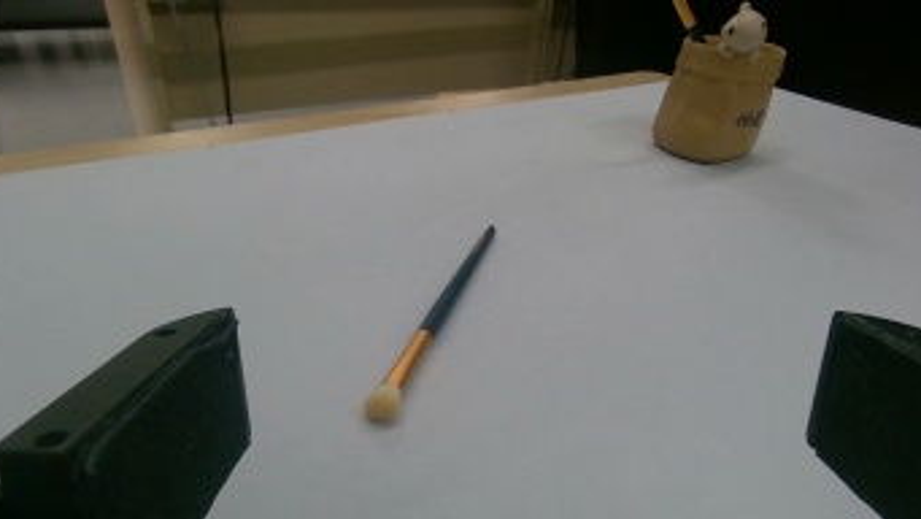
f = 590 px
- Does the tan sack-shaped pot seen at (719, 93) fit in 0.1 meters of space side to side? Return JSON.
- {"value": true}
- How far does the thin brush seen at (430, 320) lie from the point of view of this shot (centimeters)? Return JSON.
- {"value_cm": 24.3}
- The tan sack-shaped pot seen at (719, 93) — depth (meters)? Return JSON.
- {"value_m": 0.413}
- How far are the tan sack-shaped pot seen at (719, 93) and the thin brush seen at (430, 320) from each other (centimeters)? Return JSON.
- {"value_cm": 30.5}
